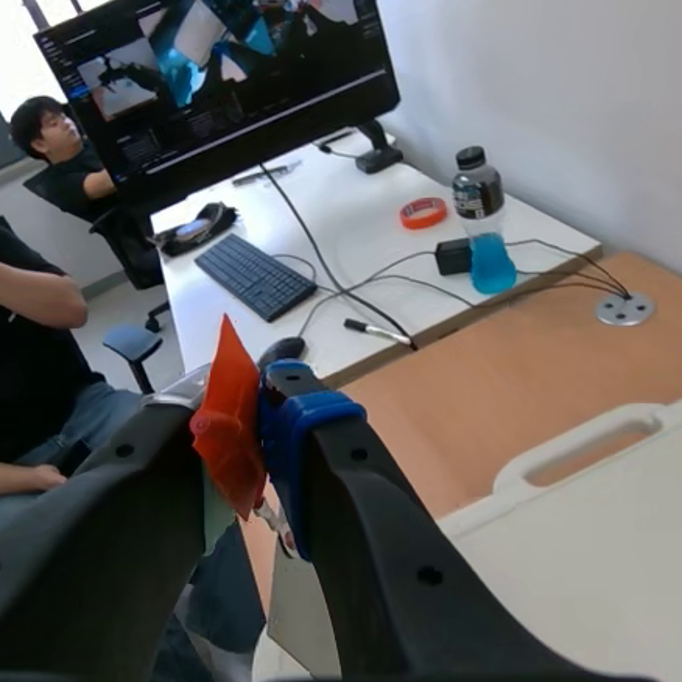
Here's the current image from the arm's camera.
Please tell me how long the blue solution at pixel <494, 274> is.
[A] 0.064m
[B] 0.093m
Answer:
B
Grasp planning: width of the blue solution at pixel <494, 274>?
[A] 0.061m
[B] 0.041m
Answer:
A
